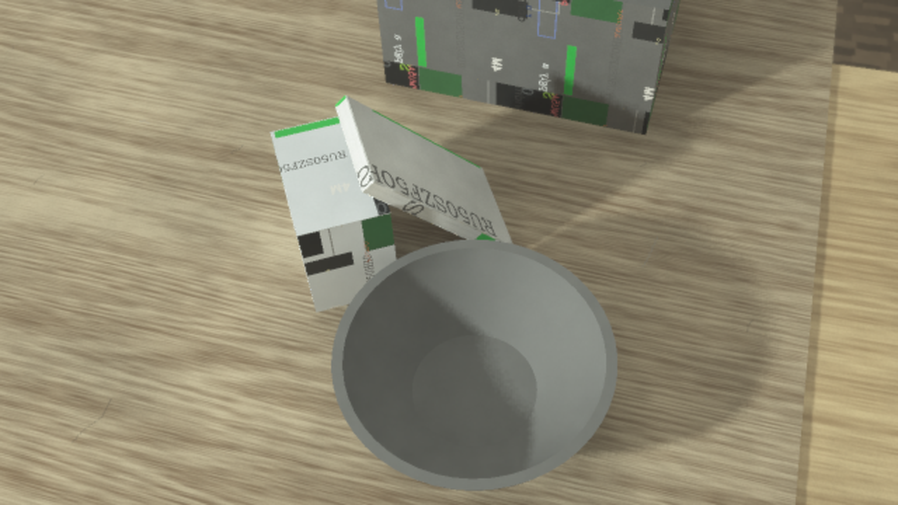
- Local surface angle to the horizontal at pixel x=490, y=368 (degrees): 0 deg
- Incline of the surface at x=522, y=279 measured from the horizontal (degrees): 52 deg
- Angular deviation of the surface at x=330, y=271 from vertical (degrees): 0 deg
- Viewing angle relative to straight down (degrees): 35 deg
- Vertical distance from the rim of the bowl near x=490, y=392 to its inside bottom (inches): 1.1 in
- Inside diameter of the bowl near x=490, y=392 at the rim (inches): 4.1 in
